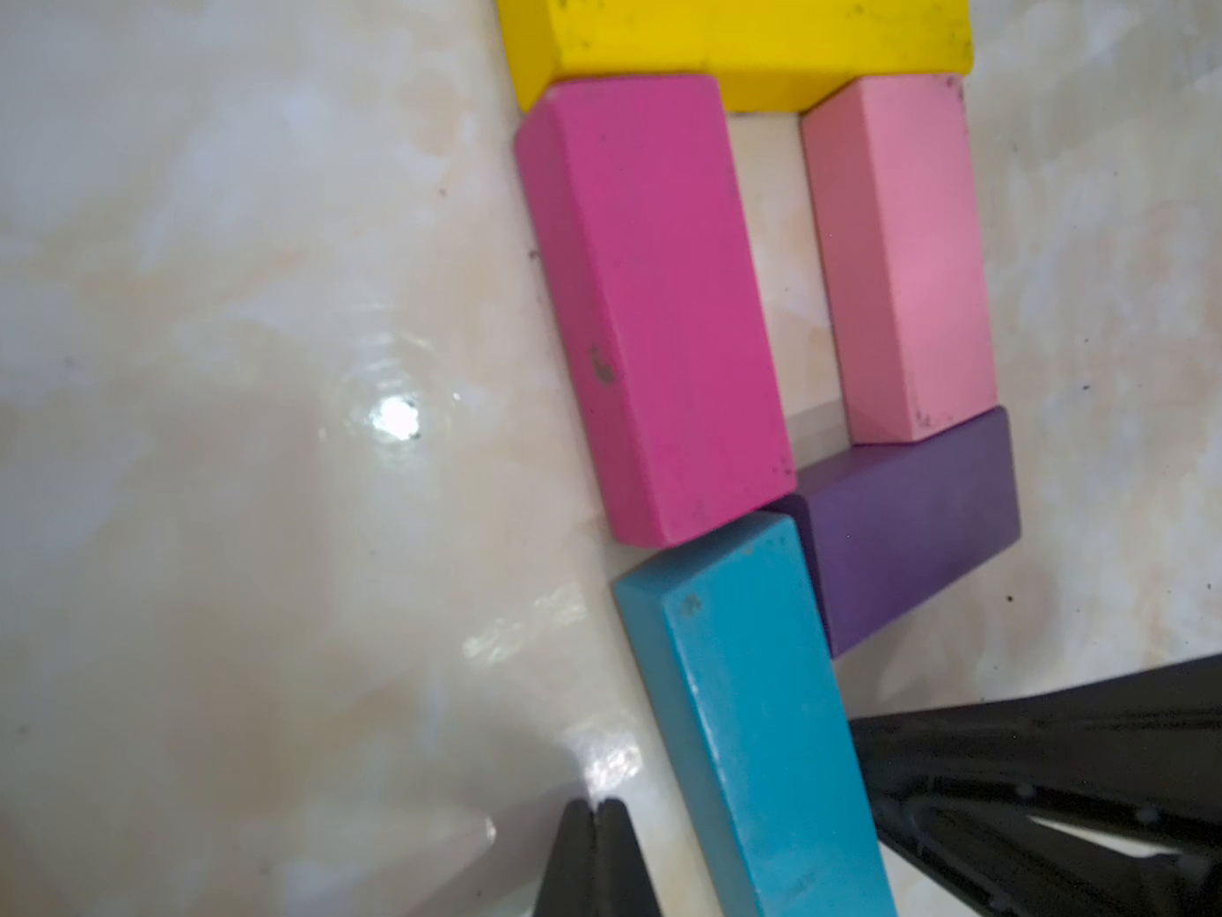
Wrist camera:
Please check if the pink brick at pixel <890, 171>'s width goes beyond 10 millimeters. yes
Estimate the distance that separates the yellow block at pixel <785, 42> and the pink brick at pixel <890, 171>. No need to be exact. Around 29 millimeters.
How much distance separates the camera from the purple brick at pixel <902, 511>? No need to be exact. 108 millimeters or so.
